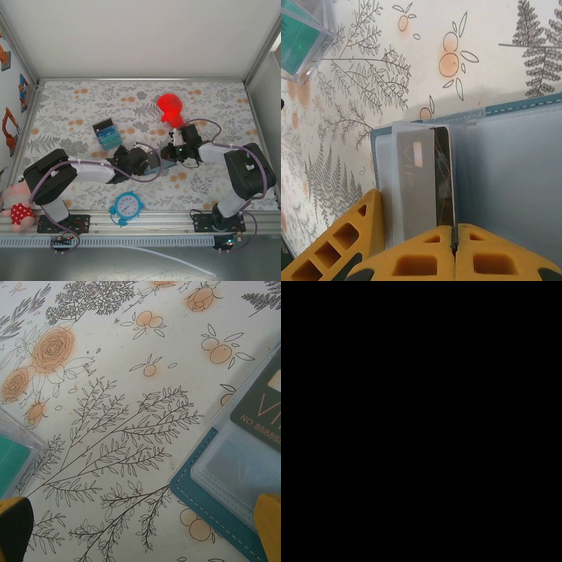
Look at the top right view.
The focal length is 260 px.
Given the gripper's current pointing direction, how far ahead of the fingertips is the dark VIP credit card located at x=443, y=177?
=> The approach-axis offset between the TCP and the dark VIP credit card located at x=443, y=177 is 1.9 centimetres.
